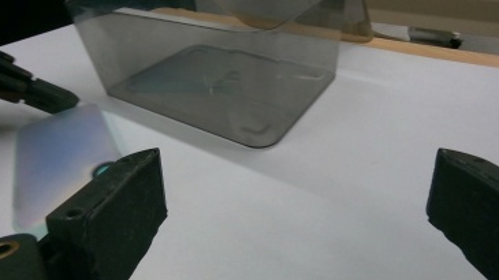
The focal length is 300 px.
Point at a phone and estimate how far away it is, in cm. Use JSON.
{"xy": [54, 163], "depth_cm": 24.6}
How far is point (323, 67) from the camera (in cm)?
28.8
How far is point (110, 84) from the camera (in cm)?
31.3
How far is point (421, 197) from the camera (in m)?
0.201
